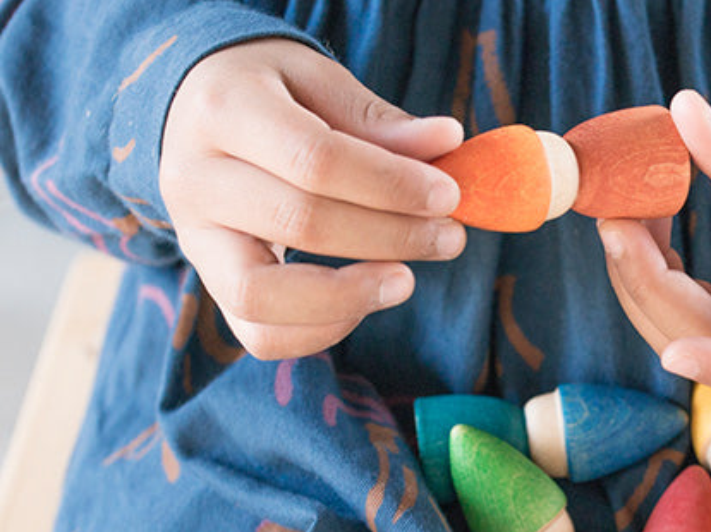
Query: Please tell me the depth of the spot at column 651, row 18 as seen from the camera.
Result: Looks like 18 inches.
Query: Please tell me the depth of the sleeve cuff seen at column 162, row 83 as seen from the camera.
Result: Looks like 16 inches.
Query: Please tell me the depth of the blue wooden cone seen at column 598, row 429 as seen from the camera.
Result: Looks like 18 inches.
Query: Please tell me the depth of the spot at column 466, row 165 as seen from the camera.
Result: Looks like 16 inches.
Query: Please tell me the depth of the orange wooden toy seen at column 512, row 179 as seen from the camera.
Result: Looks like 16 inches.
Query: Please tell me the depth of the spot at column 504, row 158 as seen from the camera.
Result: Looks like 16 inches.
